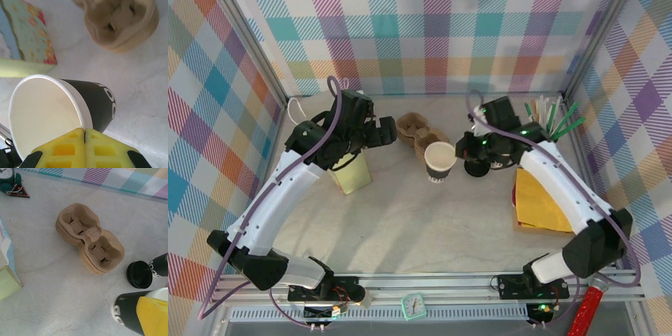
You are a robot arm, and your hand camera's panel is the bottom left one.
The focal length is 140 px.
How far is the black lid at pixel (139, 274) from the end of the gripper fingers? (Unit: millimeters) 438 millimeters
